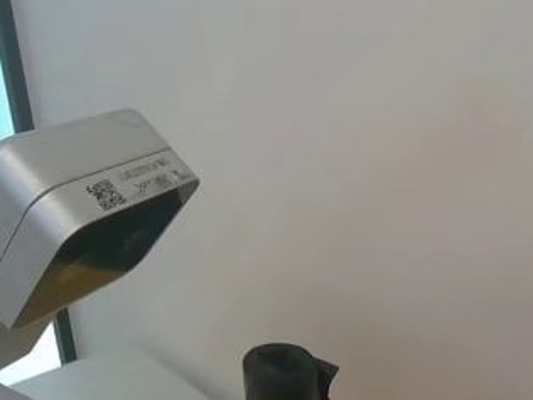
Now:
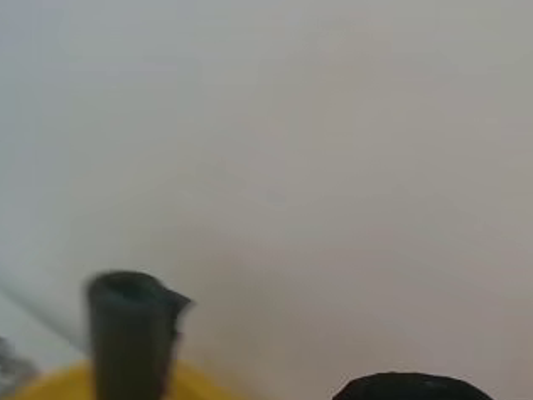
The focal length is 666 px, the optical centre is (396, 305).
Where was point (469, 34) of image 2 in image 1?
out of view
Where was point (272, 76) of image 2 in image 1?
[399, 150]
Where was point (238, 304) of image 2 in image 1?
[378, 364]
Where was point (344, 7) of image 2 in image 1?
[466, 80]
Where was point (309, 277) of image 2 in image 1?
[446, 336]
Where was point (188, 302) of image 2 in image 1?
[336, 370]
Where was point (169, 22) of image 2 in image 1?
[300, 109]
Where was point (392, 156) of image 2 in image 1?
[522, 216]
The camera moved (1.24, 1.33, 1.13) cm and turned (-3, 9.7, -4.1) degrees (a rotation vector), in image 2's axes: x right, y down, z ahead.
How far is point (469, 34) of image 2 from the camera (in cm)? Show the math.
Same point in image 1: out of view, so can't triangulate
Estimated depth ≈ 28.4 cm
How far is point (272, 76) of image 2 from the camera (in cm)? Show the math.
Same point in image 1: (399, 150)
Lens distortion: small
With the camera's turn undone = (399, 150) rotated by (3, -9.7, 4.1) degrees = (297, 107)
Parallax in y = 107 - 76 = 31 px
Pixels from centre = 107 - 305 = -198 px
Depth = (focal length × move down - pixels from centre × move ahead) / parallax = (666 × 1.33 - (-198) × 1.13) / 31 = (885.78 - (-223.74)) / 31 = 1109.52 / 31 = 35.8 cm
